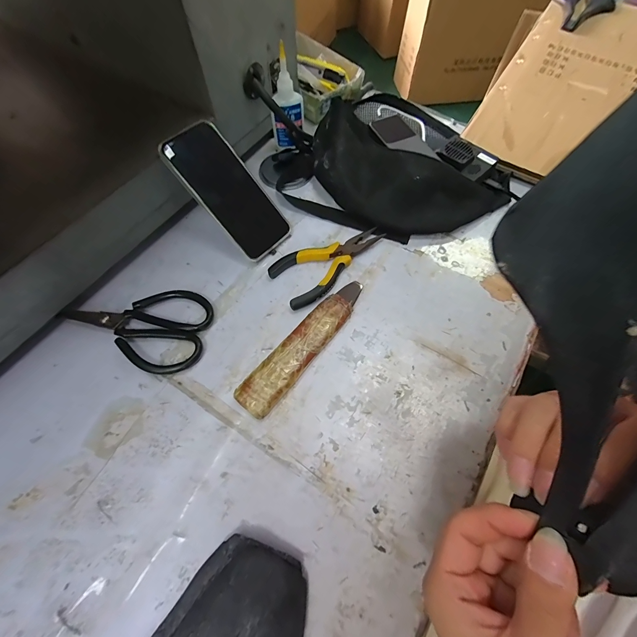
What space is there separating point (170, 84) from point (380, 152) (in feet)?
0.920

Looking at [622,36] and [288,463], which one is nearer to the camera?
[288,463]

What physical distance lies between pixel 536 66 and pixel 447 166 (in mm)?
398

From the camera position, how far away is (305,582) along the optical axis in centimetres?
24.8

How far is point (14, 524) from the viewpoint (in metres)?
0.271

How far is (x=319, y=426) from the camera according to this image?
12.11 inches

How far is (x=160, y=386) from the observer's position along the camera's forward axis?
0.325 m

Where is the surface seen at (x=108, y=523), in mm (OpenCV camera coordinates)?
(-188, 183, 270)

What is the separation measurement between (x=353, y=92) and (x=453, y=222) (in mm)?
304

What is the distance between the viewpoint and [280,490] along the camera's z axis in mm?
284

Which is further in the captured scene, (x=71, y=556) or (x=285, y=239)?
(x=285, y=239)

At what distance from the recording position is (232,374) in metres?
0.331

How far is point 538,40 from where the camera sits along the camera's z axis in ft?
1.995

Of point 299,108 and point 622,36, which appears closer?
point 299,108

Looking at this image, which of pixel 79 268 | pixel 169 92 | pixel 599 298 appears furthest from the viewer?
pixel 169 92

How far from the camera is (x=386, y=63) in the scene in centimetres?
198.2

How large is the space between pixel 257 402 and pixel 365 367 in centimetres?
12.0

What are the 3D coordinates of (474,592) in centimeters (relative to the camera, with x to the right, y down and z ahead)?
(9.3, 16.2, 17.9)

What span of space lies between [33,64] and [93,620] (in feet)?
2.168

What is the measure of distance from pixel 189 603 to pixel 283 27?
0.635m

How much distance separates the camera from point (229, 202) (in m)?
0.372

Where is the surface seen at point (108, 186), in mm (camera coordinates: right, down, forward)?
(-236, -148, 339)

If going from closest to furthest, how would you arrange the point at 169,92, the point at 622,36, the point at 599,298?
1. the point at 599,298
2. the point at 169,92
3. the point at 622,36
